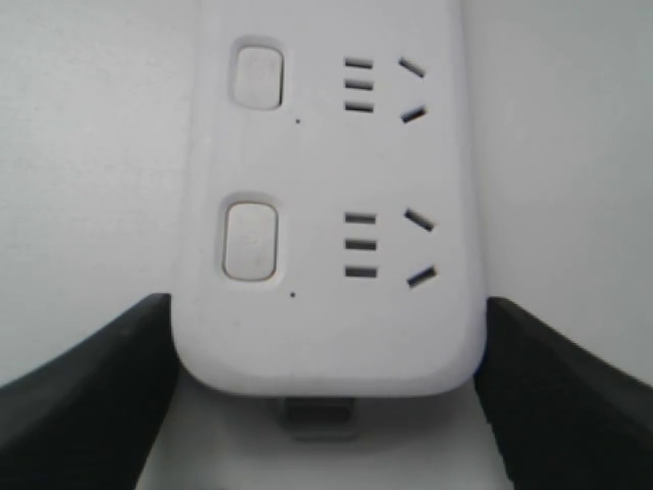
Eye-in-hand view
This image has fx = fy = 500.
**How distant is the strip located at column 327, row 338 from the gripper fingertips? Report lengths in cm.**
2.6 cm

